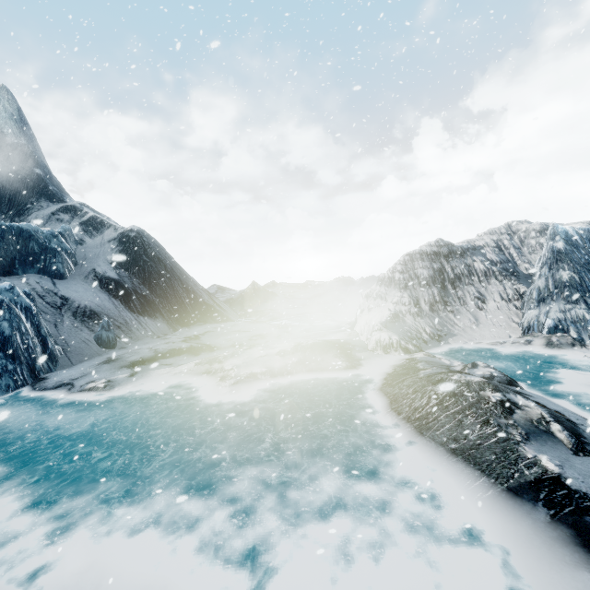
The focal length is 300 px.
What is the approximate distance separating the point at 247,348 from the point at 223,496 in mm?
9678

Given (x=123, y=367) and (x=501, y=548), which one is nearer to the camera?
(x=501, y=548)

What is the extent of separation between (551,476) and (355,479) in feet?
10.5

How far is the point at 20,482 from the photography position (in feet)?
22.6

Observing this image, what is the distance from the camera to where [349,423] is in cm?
790

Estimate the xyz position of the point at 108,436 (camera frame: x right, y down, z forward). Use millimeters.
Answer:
(-5572, 4223, 8805)

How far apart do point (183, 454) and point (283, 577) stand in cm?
424

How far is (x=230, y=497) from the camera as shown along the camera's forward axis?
5.69 meters

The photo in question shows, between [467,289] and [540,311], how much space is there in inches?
135

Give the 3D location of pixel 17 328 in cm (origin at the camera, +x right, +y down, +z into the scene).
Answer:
(-1481, 180, 1577)

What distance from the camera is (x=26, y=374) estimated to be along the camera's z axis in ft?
48.0

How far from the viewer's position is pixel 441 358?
38.0 feet

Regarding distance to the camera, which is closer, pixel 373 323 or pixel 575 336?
pixel 575 336

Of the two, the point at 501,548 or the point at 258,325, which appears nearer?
the point at 501,548

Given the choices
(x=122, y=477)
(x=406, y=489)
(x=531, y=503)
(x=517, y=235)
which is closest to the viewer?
(x=531, y=503)

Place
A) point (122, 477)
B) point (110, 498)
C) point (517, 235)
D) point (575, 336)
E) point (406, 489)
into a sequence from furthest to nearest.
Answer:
point (517, 235), point (575, 336), point (122, 477), point (110, 498), point (406, 489)

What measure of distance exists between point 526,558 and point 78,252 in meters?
33.5

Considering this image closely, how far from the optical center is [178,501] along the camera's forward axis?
5.73m

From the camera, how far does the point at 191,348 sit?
16.8 meters

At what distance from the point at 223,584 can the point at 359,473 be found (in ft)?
9.90

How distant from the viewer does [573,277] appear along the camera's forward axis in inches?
537

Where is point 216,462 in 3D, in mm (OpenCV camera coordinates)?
(-1836, 3897, 6871)

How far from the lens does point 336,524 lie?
4.82 m
